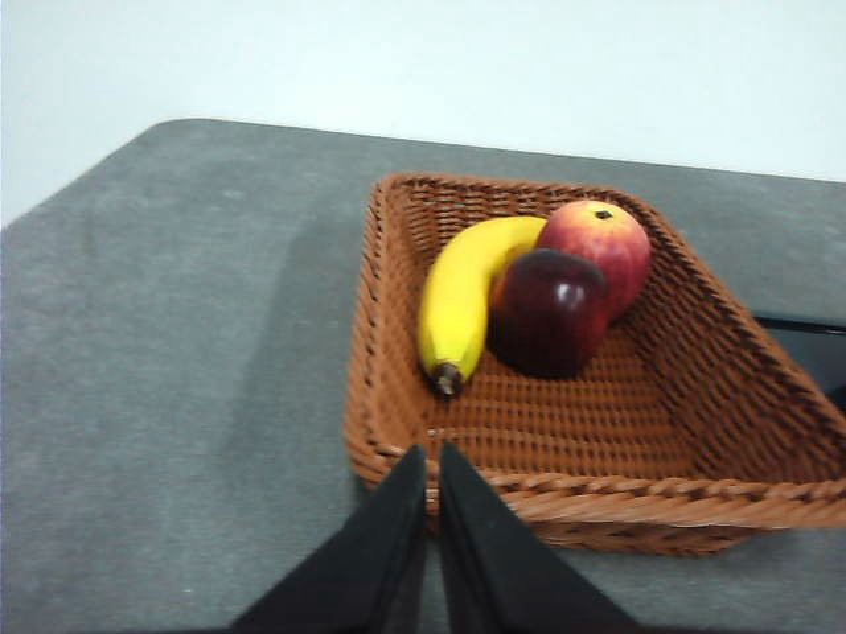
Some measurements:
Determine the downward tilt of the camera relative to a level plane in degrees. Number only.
33
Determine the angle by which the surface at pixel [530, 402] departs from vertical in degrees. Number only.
88
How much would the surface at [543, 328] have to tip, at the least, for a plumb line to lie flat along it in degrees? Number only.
10
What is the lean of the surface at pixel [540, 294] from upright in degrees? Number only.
38
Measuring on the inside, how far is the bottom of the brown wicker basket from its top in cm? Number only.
5.4
